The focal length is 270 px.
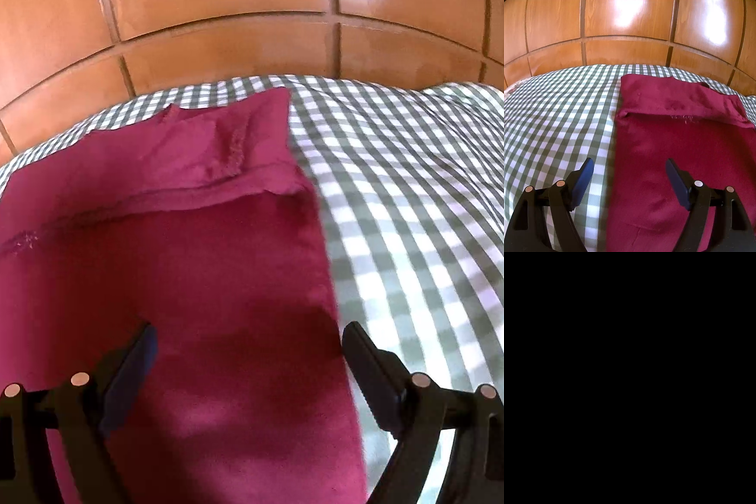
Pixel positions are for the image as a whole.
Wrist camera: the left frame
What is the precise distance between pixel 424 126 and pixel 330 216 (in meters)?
0.25

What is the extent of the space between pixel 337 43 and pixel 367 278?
0.46 m

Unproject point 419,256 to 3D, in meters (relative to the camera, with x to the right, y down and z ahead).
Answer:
(0.110, 0.003, 0.148)

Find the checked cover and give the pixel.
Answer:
[444,226]

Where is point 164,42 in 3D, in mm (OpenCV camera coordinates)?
(-151, -370, 339)

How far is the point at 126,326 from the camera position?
0.14m

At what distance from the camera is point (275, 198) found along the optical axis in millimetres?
179

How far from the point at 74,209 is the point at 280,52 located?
1.379ft

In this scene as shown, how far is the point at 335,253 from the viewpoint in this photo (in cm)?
15.4

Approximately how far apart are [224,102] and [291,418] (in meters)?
0.38

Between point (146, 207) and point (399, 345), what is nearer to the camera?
point (399, 345)

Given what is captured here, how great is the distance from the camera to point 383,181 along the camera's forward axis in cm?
19.9

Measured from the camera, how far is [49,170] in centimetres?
23.0

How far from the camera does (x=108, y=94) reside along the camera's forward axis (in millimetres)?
396

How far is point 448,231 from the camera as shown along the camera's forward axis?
158mm

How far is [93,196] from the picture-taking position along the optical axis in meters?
0.20

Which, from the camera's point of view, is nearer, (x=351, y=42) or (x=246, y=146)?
(x=246, y=146)

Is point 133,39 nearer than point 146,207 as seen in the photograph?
No
